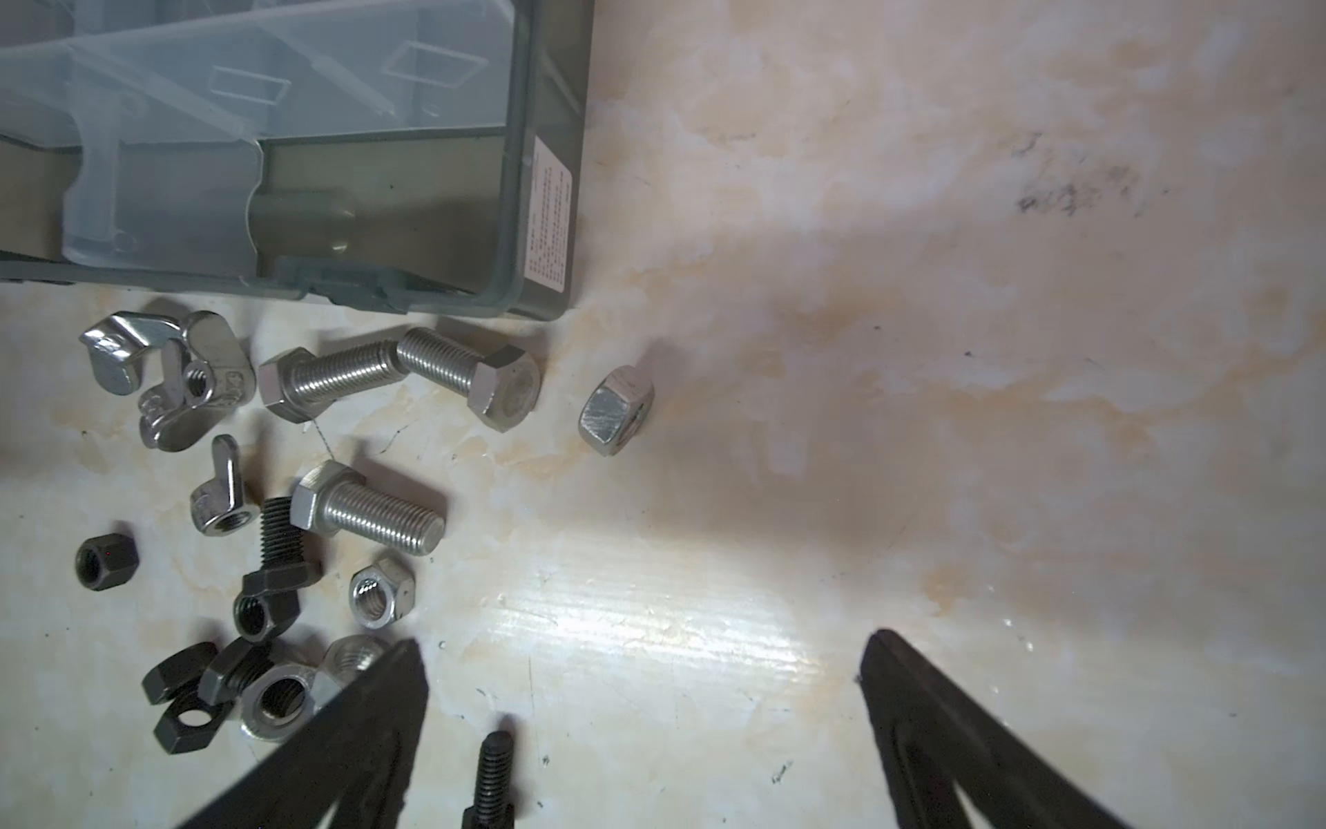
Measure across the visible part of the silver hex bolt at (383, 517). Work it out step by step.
True size ≈ 5.4 cm
Opposite edges: (295, 486), (440, 538)
Size in the image = sqrt((440 - 295)^2 + (538 - 486)^2) = 154 px
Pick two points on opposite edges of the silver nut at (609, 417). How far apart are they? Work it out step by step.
True size ≈ 2.6 cm
Opposite edges: (589, 443), (643, 376)
Size in the image = sqrt((643 - 589)^2 + (443 - 376)^2) = 86 px
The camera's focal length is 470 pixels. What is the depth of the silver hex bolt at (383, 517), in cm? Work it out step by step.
Depth = focal length * true size / size in the image = 470 * 5.4 / 154 = 16.5 cm
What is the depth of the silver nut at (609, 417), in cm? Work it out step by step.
Depth = focal length * true size / size in the image = 470 * 2.6 / 86 = 14.2 cm
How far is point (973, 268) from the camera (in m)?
0.136
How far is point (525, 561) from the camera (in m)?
0.171
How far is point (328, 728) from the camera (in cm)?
7.0
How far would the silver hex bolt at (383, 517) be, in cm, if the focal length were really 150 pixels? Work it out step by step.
Depth = focal length * true size / size in the image = 150 * 5.4 / 154 = 5.3 cm
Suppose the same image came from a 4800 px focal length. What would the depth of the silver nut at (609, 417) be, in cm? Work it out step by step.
Depth = focal length * true size / size in the image = 4800 * 2.6 / 86 = 145.1 cm
